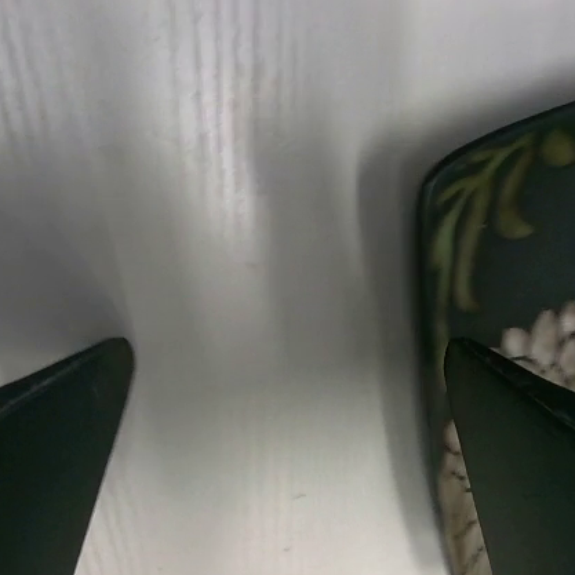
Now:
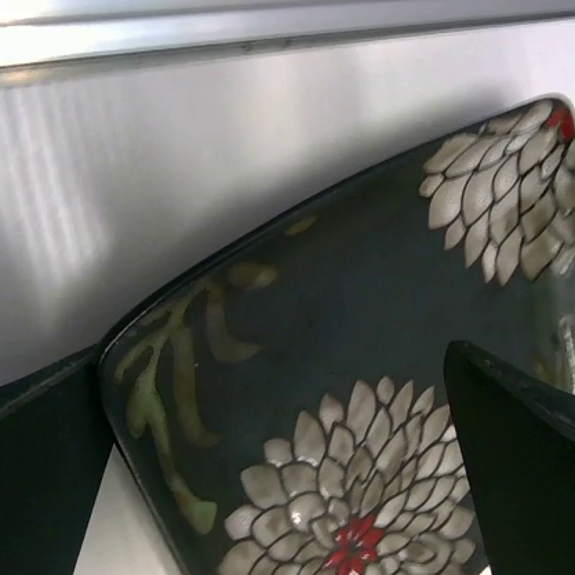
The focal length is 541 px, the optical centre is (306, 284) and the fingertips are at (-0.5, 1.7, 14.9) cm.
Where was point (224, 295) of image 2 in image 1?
[529, 163]
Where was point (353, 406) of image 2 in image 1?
out of view
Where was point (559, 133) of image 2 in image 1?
out of view
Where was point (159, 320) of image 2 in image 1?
[482, 163]
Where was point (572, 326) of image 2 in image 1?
out of view
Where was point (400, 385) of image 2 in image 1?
out of view
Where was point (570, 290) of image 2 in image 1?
out of view
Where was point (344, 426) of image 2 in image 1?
out of view
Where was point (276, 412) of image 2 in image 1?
[525, 302]
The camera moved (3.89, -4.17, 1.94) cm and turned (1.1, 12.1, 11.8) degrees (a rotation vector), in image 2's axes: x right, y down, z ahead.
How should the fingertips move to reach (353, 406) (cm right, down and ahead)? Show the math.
Match in image 1: out of view, so can't triangulate
Estimated depth: about 19.2 cm
Right of the camera = (x - centre x) * depth / focal length = (353 - 306) * 19.2 / 541 = 1.7 cm
Down from the camera = (y - centre y) * depth / focal length = (406 - 284) * 19.2 / 541 = 4.3 cm
Offset = (right, down, depth) - fingertips = (1.7, 4.3, 19.2) - (-0.5, 1.7, 14.9) = (2.2, 2.6, 4.3) cm
If I closed now, would that point be between the fingertips? no
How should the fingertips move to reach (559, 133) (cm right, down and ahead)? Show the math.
Match in image 1: out of view, so can't triangulate
Estimated depth: about 19.5 cm
Right of the camera = (x - centre x) * depth / focal length = (559 - 306) * 19.5 / 541 = 9.1 cm
Down from the camera = (y - centre y) * depth / focal length = (133 - 284) * 19.5 / 541 = -5.4 cm
Offset = (right, down, depth) - fingertips = (9.1, -5.4, 19.5) - (-0.5, 1.7, 14.9) = (9.6, -7.1, 4.6) cm
If I closed now, would that point be between the fingertips? no
